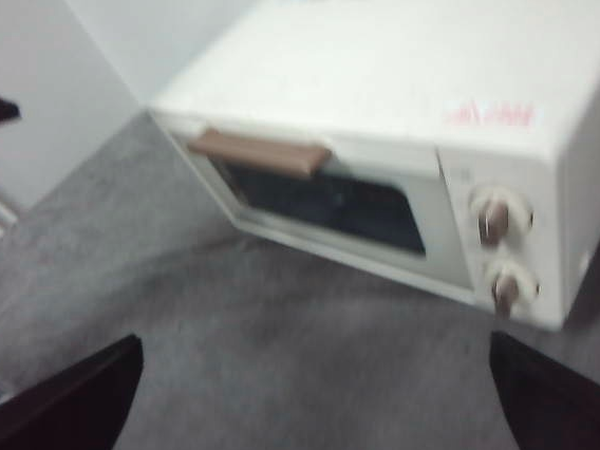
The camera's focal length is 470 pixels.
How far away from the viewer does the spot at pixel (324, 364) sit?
Approx. 427 millimeters
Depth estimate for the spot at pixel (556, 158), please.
Approx. 228 millimeters
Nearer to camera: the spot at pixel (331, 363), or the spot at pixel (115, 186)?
The spot at pixel (331, 363)
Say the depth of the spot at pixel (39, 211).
Approx. 845 millimeters
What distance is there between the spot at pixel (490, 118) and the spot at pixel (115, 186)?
Approx. 678 millimeters
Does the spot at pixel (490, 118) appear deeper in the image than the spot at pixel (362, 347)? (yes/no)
No
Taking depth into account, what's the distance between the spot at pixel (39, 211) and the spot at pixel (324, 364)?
Approx. 648 millimeters
